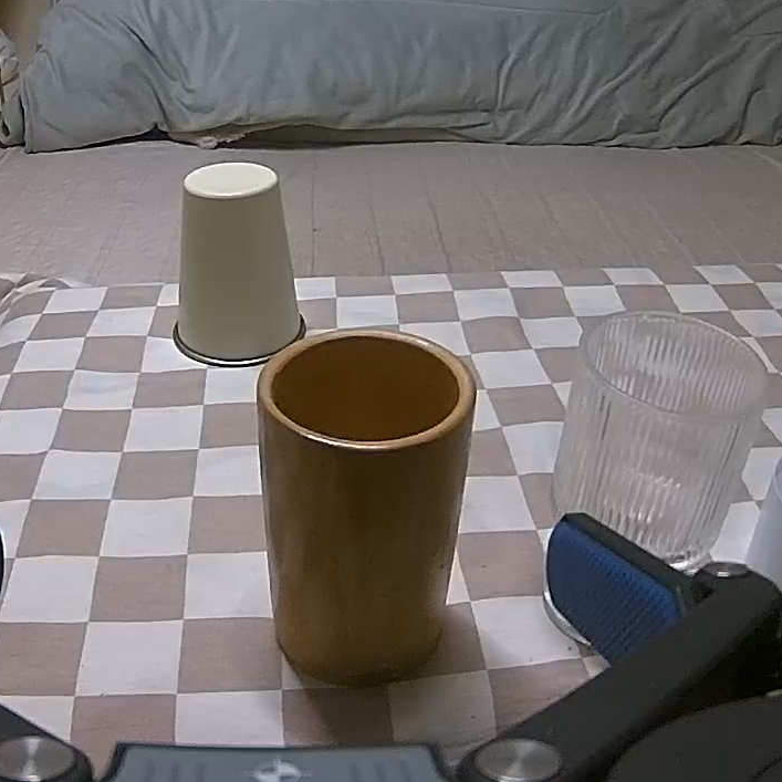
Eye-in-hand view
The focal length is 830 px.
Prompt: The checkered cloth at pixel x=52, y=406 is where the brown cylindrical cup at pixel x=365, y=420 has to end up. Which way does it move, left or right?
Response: Left.

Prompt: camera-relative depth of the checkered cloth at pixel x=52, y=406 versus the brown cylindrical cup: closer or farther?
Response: Farther.

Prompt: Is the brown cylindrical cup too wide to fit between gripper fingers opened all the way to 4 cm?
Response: Yes.

